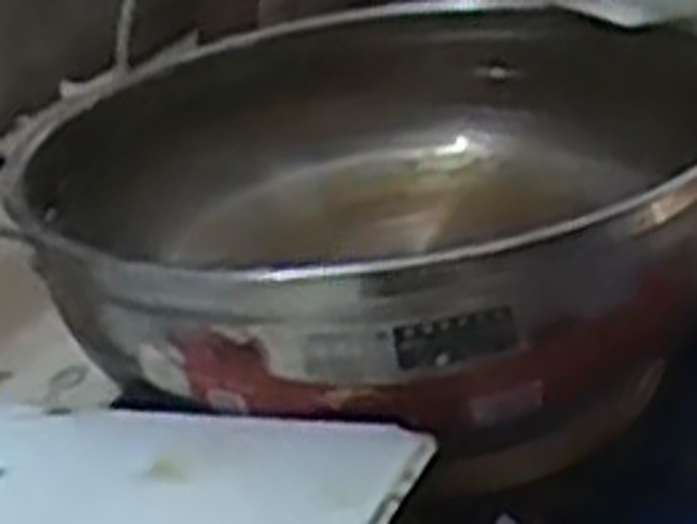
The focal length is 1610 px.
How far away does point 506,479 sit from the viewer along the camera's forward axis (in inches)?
26.33

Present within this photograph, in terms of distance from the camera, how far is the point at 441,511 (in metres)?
0.623

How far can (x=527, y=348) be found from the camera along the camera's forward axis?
588mm

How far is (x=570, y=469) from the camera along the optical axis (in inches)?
27.82

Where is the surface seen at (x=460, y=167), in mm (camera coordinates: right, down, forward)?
(57, -48, 811)

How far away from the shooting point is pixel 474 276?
0.591m

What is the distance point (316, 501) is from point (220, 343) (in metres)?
0.089

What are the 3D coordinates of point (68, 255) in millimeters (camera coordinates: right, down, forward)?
(-108, -2, 642)

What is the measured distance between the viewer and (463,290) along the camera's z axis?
593mm

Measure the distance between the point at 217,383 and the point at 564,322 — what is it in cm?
13.4

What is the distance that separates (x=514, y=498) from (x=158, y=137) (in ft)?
0.780

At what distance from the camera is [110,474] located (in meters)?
0.600

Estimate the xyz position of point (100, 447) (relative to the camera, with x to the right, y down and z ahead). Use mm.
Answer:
(-94, 71, 625)

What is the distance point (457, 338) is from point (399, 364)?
2.4 centimetres

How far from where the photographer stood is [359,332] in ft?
1.924

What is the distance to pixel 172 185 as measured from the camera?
2.532 ft
